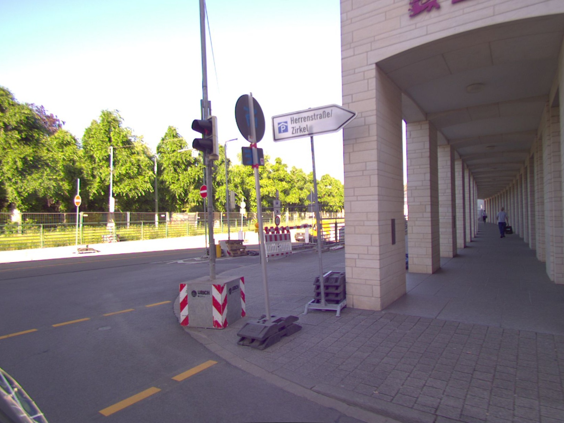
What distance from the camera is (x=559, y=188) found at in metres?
6.77

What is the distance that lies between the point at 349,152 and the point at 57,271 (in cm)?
1248

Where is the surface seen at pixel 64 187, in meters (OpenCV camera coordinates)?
(-20.58, -2.27, 33.63)

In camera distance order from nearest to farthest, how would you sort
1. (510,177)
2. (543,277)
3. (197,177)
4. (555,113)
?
1. (555,113)
2. (543,277)
3. (510,177)
4. (197,177)

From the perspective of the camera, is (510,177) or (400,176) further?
(510,177)

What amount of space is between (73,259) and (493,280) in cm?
1960

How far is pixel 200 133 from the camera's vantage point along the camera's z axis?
17.1ft

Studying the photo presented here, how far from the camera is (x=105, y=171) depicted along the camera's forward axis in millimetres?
29500

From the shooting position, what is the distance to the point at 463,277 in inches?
314

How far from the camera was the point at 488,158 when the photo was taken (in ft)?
48.3

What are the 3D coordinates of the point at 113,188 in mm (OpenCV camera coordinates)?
(-13867, -1873, 29129)

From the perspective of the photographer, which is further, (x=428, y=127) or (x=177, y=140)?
(x=177, y=140)

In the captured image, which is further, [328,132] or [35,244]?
[35,244]

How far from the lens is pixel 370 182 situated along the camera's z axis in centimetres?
524

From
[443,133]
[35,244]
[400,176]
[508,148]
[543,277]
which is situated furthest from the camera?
[35,244]

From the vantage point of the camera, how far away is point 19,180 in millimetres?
24332

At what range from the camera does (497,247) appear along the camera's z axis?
582 inches

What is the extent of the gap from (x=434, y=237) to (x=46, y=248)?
19.8 meters

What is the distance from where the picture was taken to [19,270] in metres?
13.7

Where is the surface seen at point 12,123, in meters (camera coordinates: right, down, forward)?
(-17.38, -5.48, 22.90)

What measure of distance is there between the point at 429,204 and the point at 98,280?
30.0ft

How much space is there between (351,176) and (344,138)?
586 millimetres

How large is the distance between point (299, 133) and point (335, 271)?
5.67m
